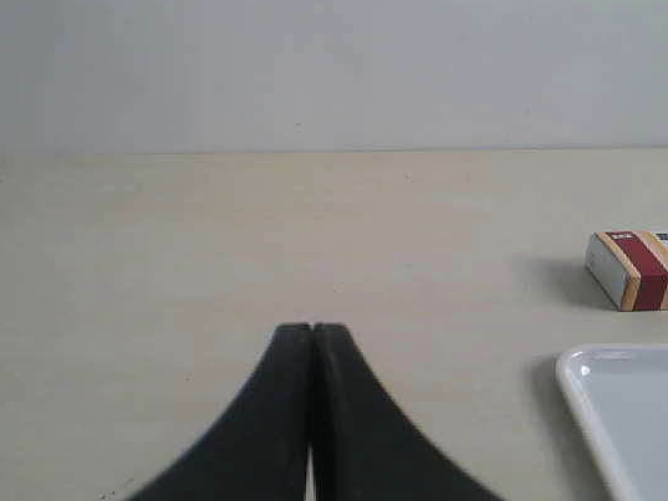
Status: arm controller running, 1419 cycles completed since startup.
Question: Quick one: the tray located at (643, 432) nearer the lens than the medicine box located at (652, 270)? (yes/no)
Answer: yes

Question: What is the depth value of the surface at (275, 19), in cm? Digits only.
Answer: 58.2

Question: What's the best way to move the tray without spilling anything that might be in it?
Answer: Hold it by its rim on opposite sides and keep it level.

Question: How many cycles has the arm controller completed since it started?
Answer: 1419 cycles.

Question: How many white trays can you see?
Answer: Just one.

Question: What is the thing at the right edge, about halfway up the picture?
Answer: It's a small box with white, yellow and dark red on it.

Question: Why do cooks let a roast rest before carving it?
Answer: Resting helps the meat hold on to its juices when it is cut.

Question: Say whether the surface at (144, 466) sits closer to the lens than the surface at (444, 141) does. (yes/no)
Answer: yes

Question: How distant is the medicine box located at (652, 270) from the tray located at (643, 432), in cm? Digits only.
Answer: 11.9

